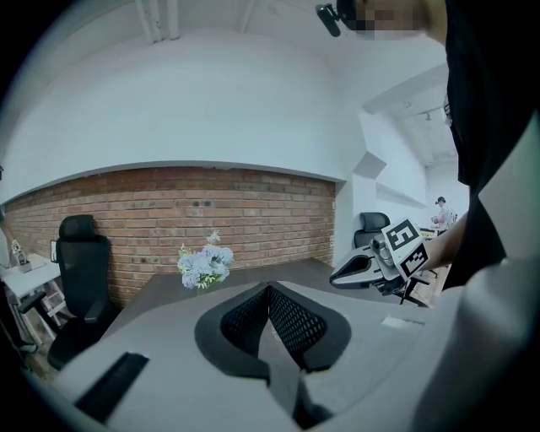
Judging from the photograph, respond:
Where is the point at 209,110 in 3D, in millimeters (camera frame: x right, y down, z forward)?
(-358, -621, 584)

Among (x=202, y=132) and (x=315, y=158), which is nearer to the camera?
(x=202, y=132)

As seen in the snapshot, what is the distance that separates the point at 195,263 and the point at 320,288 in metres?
0.603

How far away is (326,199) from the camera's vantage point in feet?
3.532

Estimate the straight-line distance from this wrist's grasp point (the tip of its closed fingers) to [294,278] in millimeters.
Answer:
682

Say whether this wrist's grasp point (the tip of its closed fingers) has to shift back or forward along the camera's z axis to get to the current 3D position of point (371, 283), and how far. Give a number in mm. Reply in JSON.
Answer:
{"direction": "forward", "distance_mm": 76}

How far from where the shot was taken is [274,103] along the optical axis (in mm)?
721

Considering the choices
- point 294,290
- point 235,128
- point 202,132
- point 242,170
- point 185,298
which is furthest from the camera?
point 242,170

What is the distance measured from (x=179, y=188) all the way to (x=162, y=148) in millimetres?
255

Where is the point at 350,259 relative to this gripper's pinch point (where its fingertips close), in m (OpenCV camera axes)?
(0.167, 0.042, 0.134)

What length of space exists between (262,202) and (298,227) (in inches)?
13.41

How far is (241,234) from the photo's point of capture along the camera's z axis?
0.823 meters

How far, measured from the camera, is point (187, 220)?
70.0 centimetres

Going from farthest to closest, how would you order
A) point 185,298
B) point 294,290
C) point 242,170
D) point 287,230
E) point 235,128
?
point 287,230
point 242,170
point 235,128
point 185,298
point 294,290

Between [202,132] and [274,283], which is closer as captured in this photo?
[274,283]

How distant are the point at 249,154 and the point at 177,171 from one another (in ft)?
1.502

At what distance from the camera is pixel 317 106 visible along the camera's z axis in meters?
0.857

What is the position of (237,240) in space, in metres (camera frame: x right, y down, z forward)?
(-0.215, 0.166, 0.814)

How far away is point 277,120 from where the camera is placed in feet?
2.406

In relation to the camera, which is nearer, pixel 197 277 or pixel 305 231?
pixel 197 277

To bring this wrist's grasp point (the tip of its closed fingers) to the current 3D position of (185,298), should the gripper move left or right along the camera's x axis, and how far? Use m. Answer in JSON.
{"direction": "left", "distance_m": 0.401}

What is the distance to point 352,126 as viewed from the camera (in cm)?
83.5

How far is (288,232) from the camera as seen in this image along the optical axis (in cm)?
94.5

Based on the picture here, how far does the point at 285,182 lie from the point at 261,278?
0.673 meters

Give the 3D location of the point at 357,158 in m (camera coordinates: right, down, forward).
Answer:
(0.697, -0.462, 0.853)

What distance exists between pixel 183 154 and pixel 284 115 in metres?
0.704

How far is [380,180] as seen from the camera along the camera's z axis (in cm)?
113.9
